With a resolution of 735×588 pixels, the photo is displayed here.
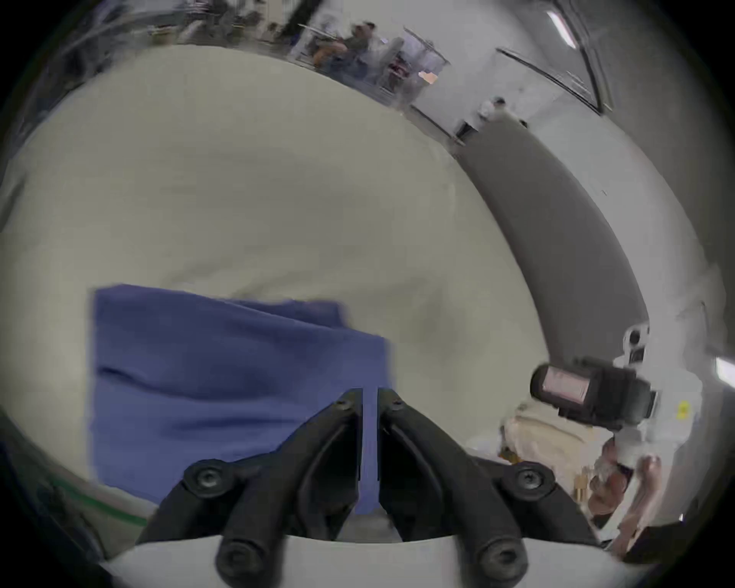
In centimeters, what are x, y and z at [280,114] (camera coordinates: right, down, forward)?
(-19.2, -39.9, 34.8)

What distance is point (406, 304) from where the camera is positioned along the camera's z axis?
31.7cm

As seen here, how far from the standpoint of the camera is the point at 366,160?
17.61 inches

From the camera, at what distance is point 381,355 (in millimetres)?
247

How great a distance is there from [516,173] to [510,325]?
88.2 cm

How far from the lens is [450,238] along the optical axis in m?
0.512

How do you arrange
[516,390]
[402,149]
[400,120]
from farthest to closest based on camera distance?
1. [400,120]
2. [402,149]
3. [516,390]

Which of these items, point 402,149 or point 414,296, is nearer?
point 414,296

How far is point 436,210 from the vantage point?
53.9cm

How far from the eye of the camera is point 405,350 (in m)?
0.281

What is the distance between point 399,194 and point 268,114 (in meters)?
0.346

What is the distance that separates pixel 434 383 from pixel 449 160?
1241mm

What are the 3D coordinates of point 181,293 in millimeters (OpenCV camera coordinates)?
(-169, -1, 152)

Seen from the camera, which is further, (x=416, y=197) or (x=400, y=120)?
(x=400, y=120)

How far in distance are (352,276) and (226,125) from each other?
1.180 feet

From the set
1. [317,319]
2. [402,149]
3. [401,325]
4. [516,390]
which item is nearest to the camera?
[317,319]

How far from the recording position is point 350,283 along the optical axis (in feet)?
0.900

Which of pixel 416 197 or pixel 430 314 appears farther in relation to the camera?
pixel 416 197

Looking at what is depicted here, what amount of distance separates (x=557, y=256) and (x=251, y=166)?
109.1 cm

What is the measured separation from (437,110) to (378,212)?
26.261 feet

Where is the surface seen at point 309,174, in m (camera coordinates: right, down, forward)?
(-0.096, -0.196, 0.315)

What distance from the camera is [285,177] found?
0.931 feet

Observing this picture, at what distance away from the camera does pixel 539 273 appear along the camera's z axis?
77.3 cm
